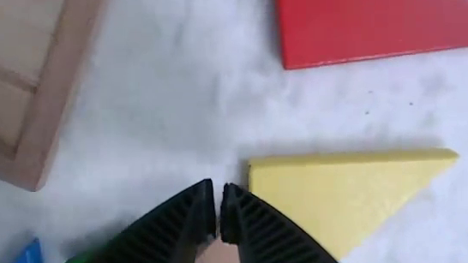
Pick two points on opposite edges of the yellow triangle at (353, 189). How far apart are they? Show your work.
Physical size ≈ 3.3 cm
Opposite edges: (352, 153), (357, 246)
Apparent size = sqrt((357 - 352)^2 + (246 - 153)^2) = 93 px
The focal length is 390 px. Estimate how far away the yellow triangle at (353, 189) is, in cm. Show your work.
Depth = focal length * physical size / apparent size = 390 * 3.3 / 93 = 13.8 cm
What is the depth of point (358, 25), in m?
0.113
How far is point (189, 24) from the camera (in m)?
0.123
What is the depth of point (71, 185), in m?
0.140
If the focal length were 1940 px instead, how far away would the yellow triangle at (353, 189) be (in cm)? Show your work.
Depth = focal length * physical size / apparent size = 1940 * 3.3 / 93 = 68.8 cm
